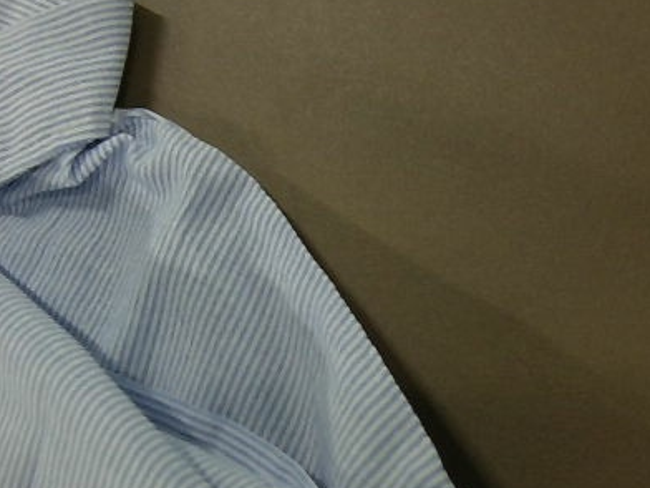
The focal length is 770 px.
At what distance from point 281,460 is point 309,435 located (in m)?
0.015

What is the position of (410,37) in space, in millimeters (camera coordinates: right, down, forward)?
(23, -56, 213)

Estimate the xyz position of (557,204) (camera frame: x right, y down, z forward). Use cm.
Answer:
(5.7, -0.9, 19.3)

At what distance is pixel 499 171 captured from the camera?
200 millimetres

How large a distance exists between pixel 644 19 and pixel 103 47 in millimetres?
151

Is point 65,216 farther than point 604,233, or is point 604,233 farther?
point 65,216

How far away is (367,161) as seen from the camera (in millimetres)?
213

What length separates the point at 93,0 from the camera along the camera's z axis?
0.238 m

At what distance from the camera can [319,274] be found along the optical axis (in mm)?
208

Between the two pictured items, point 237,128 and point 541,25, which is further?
point 237,128

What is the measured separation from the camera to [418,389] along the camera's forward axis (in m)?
0.200

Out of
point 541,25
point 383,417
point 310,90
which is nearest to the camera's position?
point 383,417

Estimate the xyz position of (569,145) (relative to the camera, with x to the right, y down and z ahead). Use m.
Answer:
(0.060, -0.024, 0.194)

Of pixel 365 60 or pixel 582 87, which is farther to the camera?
pixel 365 60

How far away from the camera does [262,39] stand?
0.756 ft

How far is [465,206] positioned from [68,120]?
0.405ft

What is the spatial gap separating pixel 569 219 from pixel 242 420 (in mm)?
100

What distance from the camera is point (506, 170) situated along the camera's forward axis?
0.652ft

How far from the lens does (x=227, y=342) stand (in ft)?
0.702

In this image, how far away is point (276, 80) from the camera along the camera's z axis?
22.7 centimetres

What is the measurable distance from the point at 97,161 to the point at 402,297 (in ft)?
0.336

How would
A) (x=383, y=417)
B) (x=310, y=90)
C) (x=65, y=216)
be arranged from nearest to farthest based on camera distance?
(x=383, y=417) → (x=310, y=90) → (x=65, y=216)

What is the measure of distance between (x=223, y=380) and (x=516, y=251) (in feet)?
0.284
